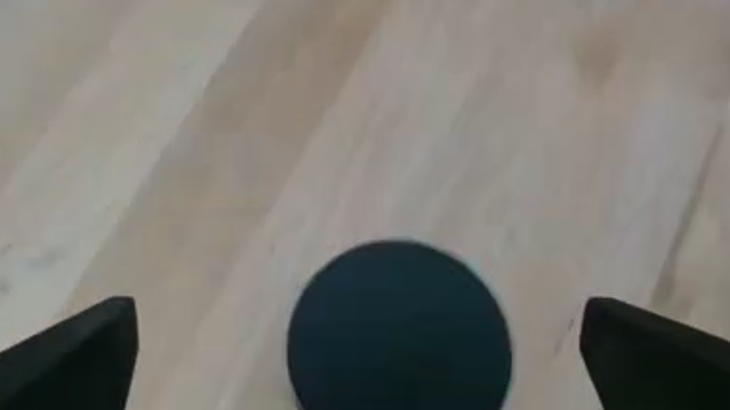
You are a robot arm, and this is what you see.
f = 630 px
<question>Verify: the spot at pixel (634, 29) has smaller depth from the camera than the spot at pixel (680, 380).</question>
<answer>Nope.</answer>
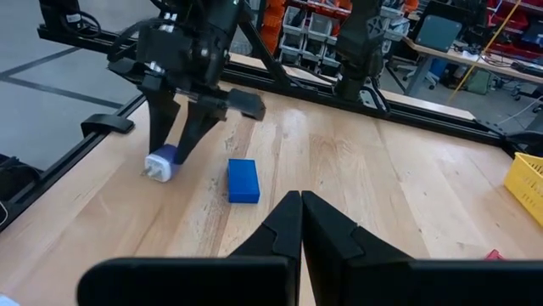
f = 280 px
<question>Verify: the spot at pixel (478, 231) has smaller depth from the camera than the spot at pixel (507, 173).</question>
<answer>Yep.</answer>
